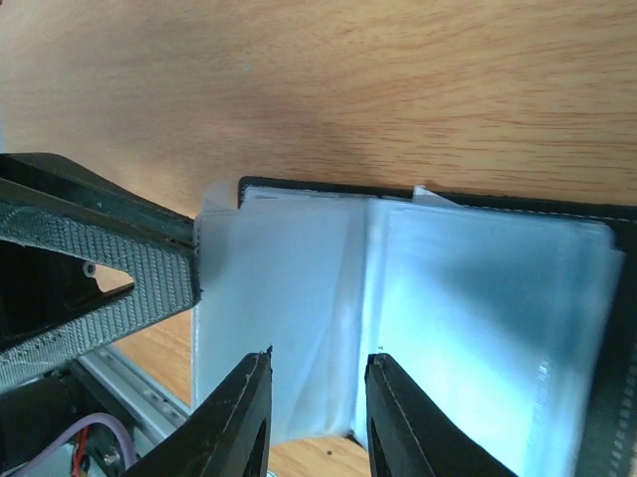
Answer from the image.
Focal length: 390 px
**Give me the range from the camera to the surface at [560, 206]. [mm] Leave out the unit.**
104

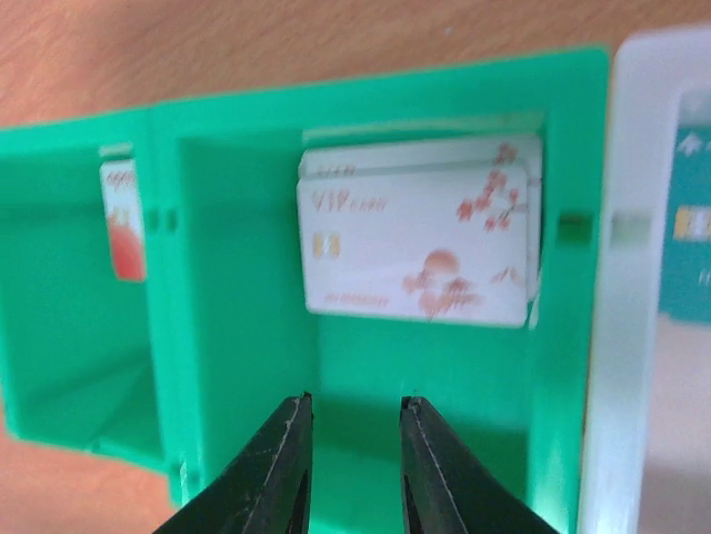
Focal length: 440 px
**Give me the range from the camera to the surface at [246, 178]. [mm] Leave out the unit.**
154

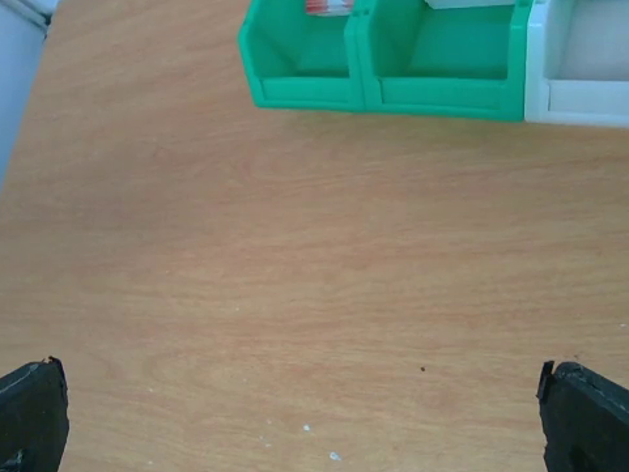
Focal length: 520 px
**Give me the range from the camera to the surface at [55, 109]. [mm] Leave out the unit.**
709

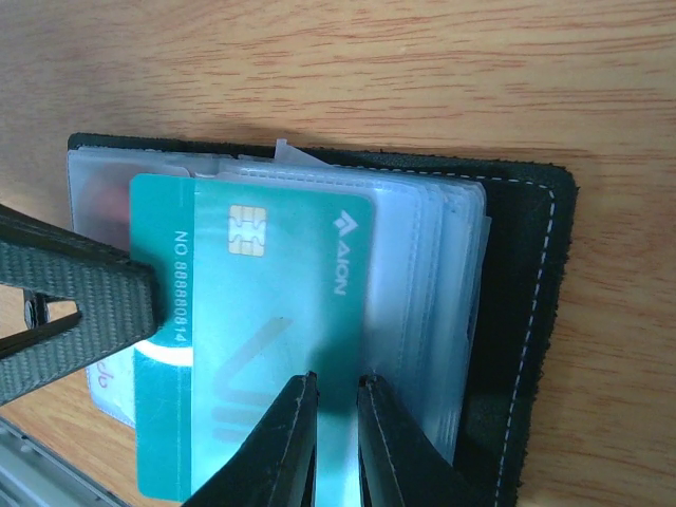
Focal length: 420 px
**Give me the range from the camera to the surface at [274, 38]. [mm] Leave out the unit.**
100

